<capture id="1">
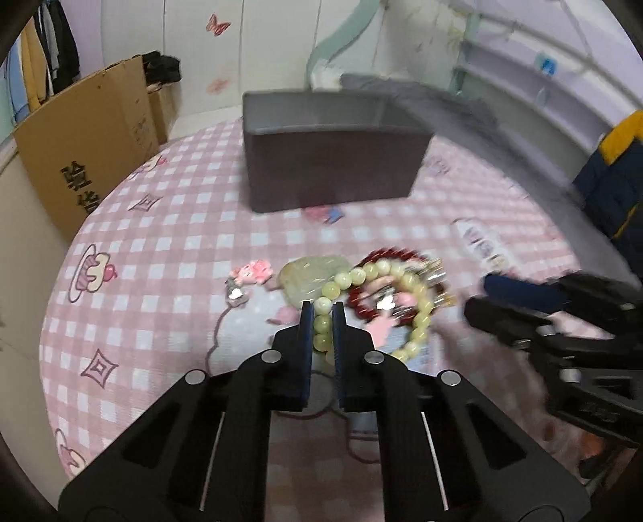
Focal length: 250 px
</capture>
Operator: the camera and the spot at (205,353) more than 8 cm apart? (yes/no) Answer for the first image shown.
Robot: Yes.
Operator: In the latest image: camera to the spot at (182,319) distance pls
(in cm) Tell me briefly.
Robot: 12.0 cm.
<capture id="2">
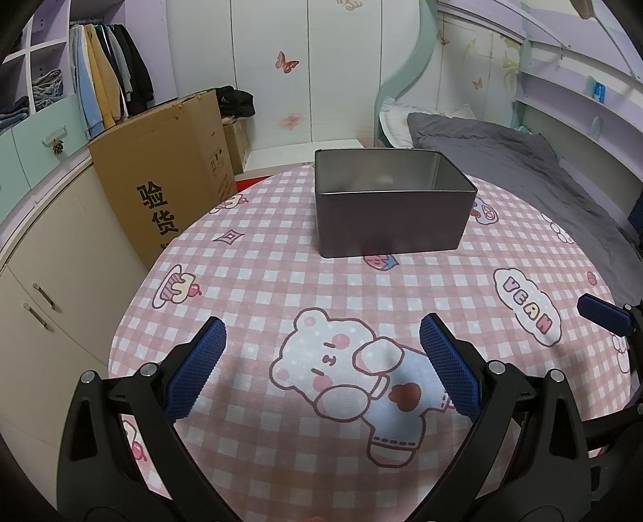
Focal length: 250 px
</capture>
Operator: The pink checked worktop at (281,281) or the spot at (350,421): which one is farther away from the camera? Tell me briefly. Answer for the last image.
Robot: The pink checked worktop at (281,281), it's more distant.
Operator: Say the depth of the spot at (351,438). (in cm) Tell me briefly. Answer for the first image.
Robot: Depth: 9.1 cm.
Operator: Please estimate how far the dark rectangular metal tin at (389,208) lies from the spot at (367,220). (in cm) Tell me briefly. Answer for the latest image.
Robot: I'd say 2.0 cm.
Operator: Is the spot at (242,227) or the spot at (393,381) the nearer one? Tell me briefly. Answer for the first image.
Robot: The closer one is the spot at (393,381).
